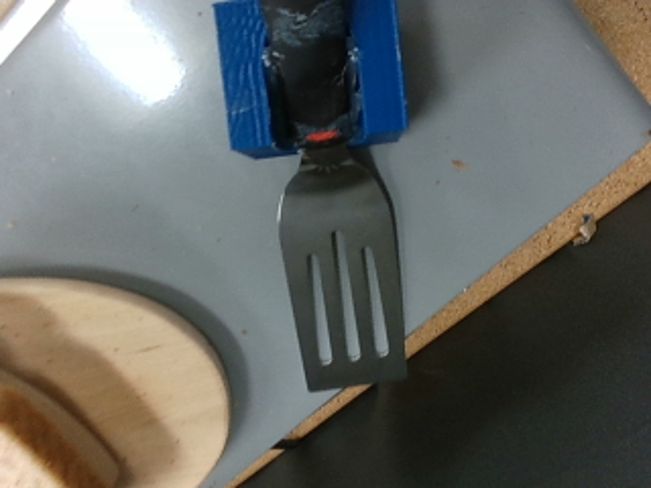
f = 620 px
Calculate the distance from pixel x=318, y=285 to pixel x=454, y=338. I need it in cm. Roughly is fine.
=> Approx. 30 cm.
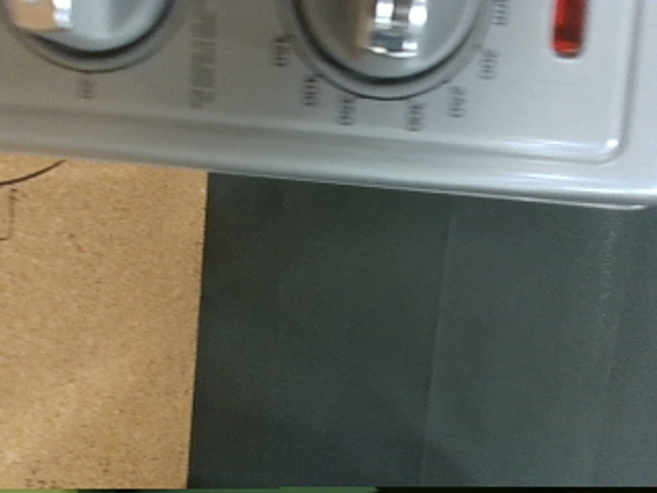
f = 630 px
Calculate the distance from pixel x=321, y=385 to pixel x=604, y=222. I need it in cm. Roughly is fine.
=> Approx. 25 cm.
